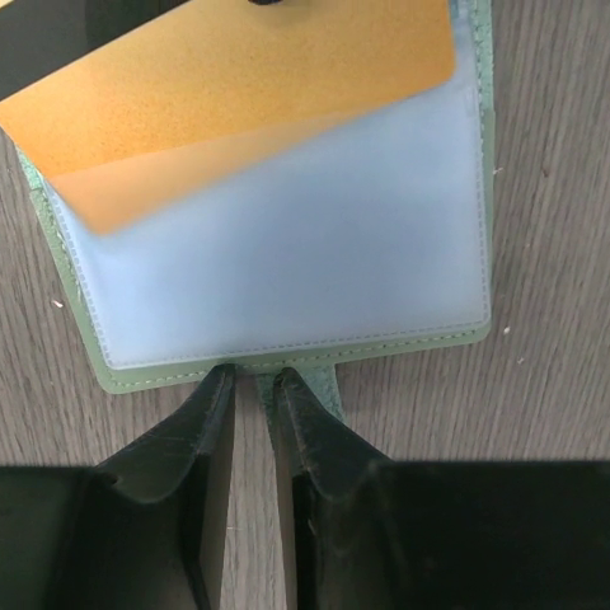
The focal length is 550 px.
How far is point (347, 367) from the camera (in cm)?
15.2
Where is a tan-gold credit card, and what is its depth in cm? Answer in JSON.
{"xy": [146, 94], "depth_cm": 10.5}
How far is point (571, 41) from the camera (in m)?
0.117
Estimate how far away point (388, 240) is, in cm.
12.6
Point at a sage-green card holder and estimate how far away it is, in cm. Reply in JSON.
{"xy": [314, 263], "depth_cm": 12.8}
